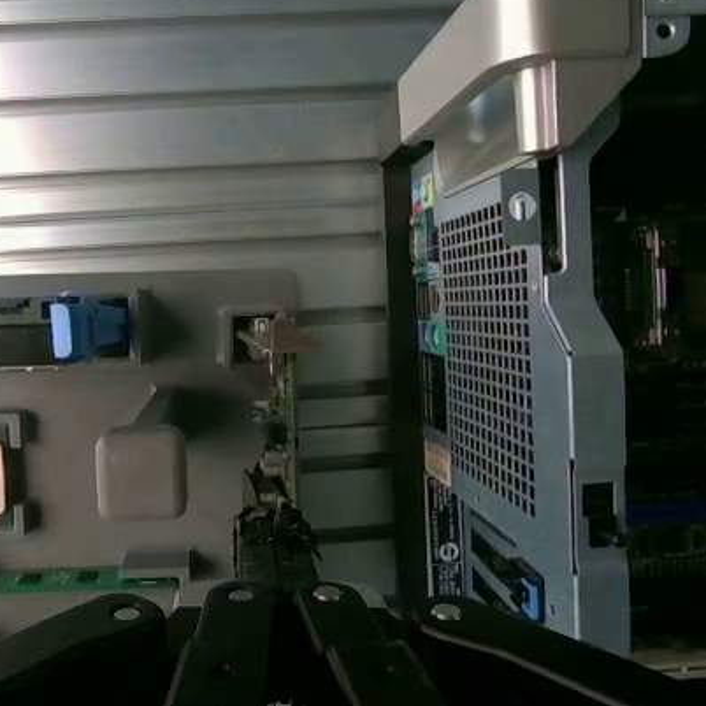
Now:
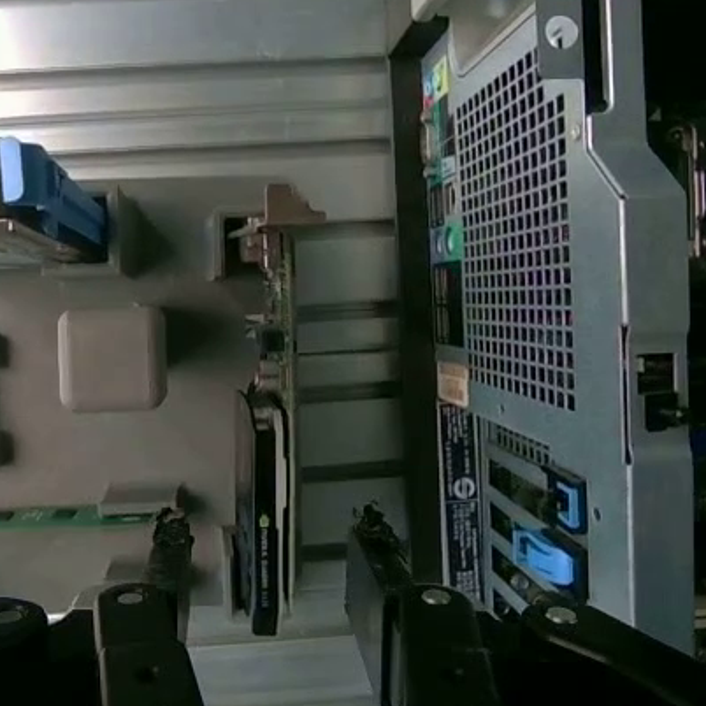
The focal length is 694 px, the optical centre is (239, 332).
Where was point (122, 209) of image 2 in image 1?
[141, 307]
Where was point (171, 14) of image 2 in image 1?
[184, 122]
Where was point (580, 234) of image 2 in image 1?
[539, 372]
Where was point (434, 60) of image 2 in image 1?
[422, 172]
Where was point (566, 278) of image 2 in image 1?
[528, 404]
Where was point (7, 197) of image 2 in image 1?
[58, 354]
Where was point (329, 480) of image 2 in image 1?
[325, 542]
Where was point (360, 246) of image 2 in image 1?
[356, 331]
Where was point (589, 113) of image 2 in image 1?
[545, 273]
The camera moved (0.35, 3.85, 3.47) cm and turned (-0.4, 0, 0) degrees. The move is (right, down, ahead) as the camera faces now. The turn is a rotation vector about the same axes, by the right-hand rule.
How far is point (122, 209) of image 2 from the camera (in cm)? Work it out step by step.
Same point in image 1: (141, 307)
Lens distortion: small
Corrected for the turn = (141, 307) rotated by (0.4, 0, 0) degrees = (141, 302)
Shift in y = 302 − 209 = 93 px
Pixels from centre = 302 − 332 = -30 px
Depth = (focal length × move down − pixels from centre × move ahead) / shift = (694 × 3.85 − (-30) × 3.47) / 93 = (2671.9 − (-104.1)) / 93 = 2776 / 93 = 29.8 cm
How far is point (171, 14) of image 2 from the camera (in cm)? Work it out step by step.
Same point in image 1: (184, 122)
Lens distortion: small
Corrected for the turn = (184, 122) rotated by (0.4, 0, 0) degrees = (184, 117)
Shift in y = 117 − 14 = 103 px
Pixels from centre = 117 − 332 = -215 px
Depth = (focal length × move down − pixels from centre × move ahead) / shift = (694 × 3.85 − (-215) × 3.47) / 103 = (2671.9 − (-746.05)) / 103 = 3417.95 / 103 = 33.2 cm
